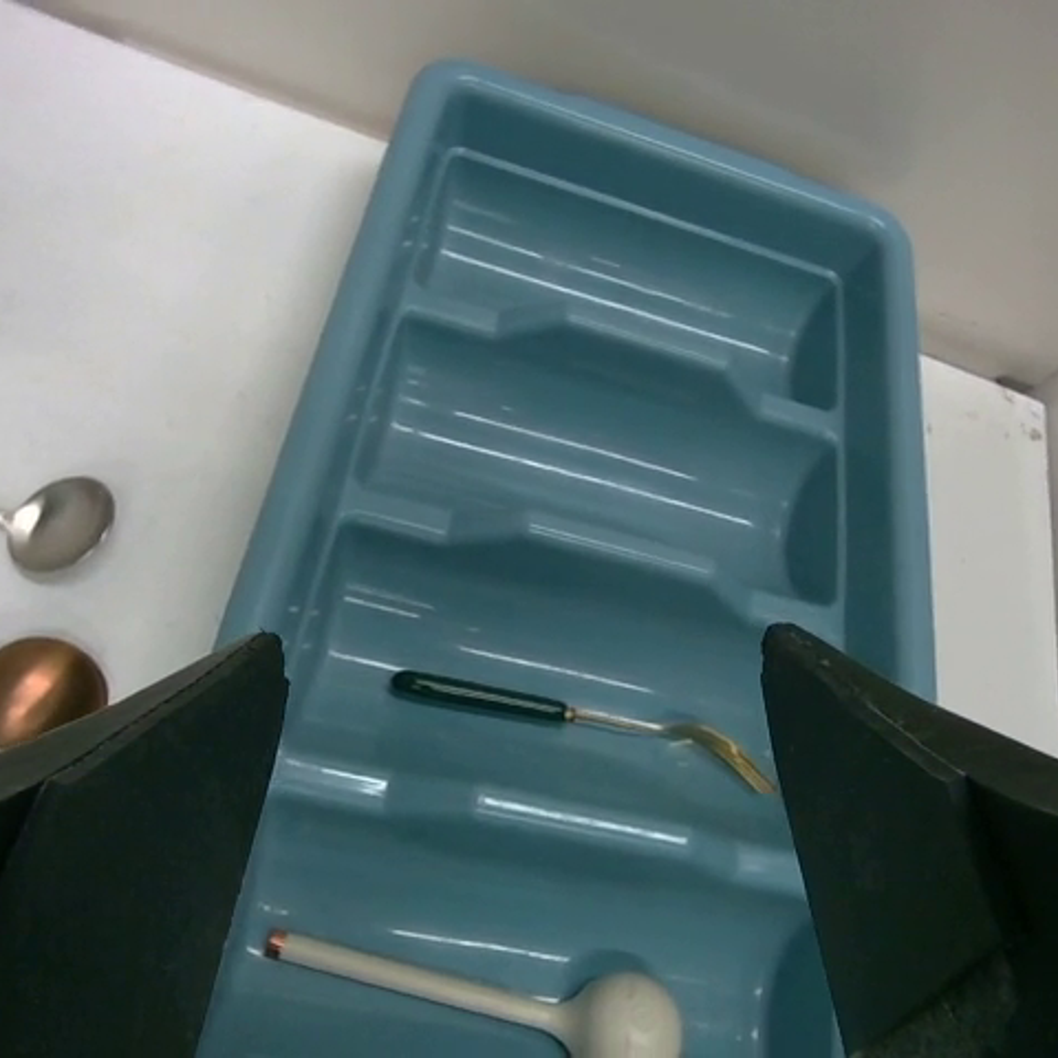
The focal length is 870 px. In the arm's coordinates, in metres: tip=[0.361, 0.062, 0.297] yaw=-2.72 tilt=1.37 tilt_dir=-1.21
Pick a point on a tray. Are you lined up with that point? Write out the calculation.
Tray: pixel (530, 884)
Going straight down, the gripper lands at: (387, 854)
Offset right in the picture ~ 0.061 m
Offset up in the picture ~ -0.010 m
Picture right, in the arm's axes = (cos(yaw), sin(yaw)) = (cos(-2.72), sin(-2.72)) = (-0.912, -0.409)
Picture up, in the arm's axes = (-sin(yaw), cos(yaw)) = (0.409, -0.912)
Move = offset right * picture right + offset up * picture up = 0.061 * (-0.912, -0.409) + (-0.010) * (0.409, -0.912) = (-0.060, -0.016) m
Goal = tip + move = (0.361, 0.062) + (-0.060, -0.016) = (0.301, 0.046) m
Length of the move = sqrt((-0.060)**2 + (-0.016)**2) = 0.062 m
Lined up (within 0.02 m)? 0.062 >= 0.02, so no
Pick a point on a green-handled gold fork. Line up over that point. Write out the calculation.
Green-handled gold fork: pixel (571, 715)
Going straight down, the gripper lands at: (387, 854)
Offset right in the picture ~ 0.084 m
Offset up in the picture ~ 0.068 m
Picture right, in the arm's axes = (cos(yaw), sin(yaw)) = (cos(-2.72), sin(-2.72)) = (-0.912, -0.409)
Picture up, in the arm's axes = (-sin(yaw), cos(yaw)) = (0.409, -0.912)
Move = offset right * picture right + offset up * picture up = 0.084 * (-0.912, -0.409) + 0.068 * (0.409, -0.912) = (-0.049, -0.096) m
Goal = tip + move = (0.361, 0.062) + (-0.049, -0.096) = (0.312, -0.034) m
Length of the move = sqrt((-0.049)**2 + (-0.096)**2) = 0.108 m
Lined up already (within 0.02 m)? 0.108 >= 0.02, so no
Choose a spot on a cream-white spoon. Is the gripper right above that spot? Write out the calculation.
Cream-white spoon: pixel (622, 1021)
Going straight down, the gripper lands at: (387, 854)
Offset right in the picture ~ 0.099 m
Offset up in the picture ~ -0.063 m
Picture right, in the arm's axes = (cos(yaw), sin(yaw)) = (cos(-2.72), sin(-2.72)) = (-0.912, -0.409)
Picture up, in the arm's axes = (-sin(yaw), cos(yaw)) = (0.409, -0.912)
Move = offset right * picture right + offset up * picture up = 0.099 * (-0.912, -0.409) + (-0.063) * (0.409, -0.912) = (-0.116, 0.017) m
Goal = tip + move = (0.361, 0.062) + (-0.116, 0.017) = (0.245, 0.079) m
Length of the move = sqrt((-0.116)**2 + 0.017**2) = 0.117 m
Lined up (within 0.02 m)? 0.117 >= 0.02, so no
